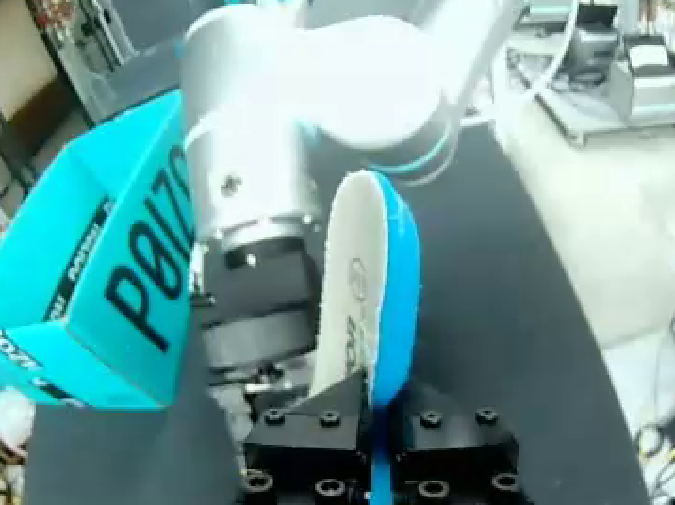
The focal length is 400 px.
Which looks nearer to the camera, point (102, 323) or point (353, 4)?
point (102, 323)

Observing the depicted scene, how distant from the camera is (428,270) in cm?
40.1

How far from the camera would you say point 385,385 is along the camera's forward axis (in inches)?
3.94

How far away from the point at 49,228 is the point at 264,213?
504mm

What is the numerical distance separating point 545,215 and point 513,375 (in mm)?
1247

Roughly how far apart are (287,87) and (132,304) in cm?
25.4

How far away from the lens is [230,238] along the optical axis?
0.851 ft

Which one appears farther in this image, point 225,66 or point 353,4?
point 353,4

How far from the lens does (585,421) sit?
256 millimetres

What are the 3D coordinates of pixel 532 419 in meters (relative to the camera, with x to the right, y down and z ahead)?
(0.153, 0.137, 0.272)

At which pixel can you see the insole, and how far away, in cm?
[368, 302], 11.0 cm

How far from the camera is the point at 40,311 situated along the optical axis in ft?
1.58

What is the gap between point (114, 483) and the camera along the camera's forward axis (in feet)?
1.03

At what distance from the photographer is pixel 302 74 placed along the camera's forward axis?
27.6cm

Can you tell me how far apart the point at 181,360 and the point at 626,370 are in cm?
103.1

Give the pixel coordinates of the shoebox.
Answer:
(87, 262)

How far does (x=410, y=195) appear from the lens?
480mm

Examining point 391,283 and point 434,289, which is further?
point 434,289

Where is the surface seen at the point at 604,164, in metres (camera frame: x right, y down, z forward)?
(1.162, -0.379, 1.435)
